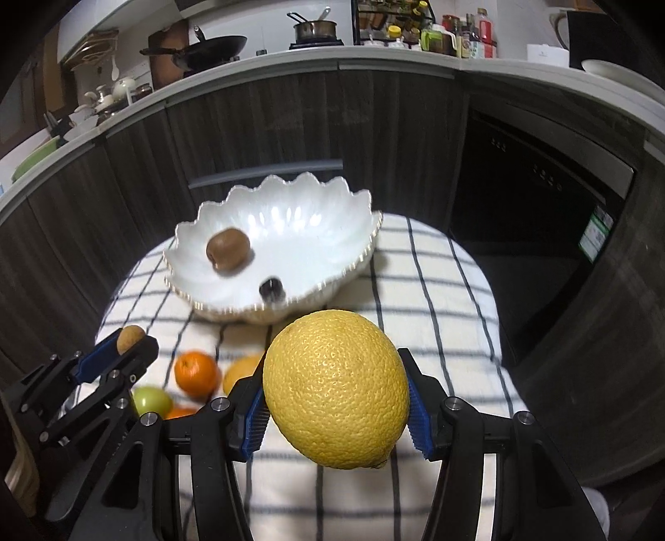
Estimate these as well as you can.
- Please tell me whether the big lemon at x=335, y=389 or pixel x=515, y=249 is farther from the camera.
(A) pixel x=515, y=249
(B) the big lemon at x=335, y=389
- A
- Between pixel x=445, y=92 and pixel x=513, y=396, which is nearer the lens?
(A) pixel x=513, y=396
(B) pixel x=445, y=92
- A
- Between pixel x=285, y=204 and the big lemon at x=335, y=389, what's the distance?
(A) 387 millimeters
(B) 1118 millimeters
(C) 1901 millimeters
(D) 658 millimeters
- A
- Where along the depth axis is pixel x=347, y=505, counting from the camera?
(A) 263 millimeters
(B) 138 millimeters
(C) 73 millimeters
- B
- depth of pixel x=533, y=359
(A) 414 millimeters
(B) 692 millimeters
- A
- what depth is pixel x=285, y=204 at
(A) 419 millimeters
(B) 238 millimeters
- A
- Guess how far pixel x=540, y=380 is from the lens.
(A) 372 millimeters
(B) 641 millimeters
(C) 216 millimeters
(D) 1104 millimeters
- A
